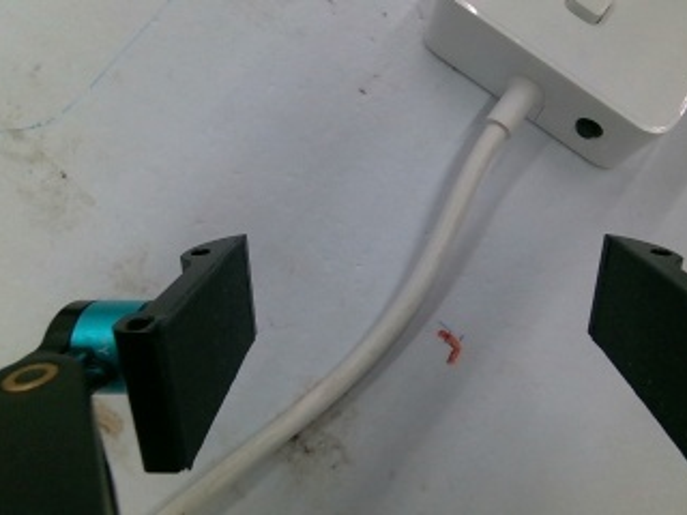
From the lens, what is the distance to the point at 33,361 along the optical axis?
0.071m

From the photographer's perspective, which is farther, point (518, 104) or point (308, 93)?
point (308, 93)

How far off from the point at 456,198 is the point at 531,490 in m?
0.097

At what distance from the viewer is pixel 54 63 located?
0.558 ft

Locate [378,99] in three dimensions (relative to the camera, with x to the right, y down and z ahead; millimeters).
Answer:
(13, -56, 165)

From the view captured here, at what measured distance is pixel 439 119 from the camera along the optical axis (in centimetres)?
16.3

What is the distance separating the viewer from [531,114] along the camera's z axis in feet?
0.514

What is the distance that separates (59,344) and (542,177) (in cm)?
14.7

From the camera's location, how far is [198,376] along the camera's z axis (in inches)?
3.20

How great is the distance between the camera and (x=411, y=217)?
0.158 m

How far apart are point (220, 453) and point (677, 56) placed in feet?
0.615

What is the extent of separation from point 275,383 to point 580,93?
0.130 m

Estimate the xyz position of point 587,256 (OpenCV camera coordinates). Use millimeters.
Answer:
(84, 0, 155)

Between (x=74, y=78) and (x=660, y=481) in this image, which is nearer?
(x=660, y=481)

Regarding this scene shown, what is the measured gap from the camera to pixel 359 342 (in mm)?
152

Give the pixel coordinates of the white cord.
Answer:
(389,325)

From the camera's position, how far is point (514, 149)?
0.161 meters
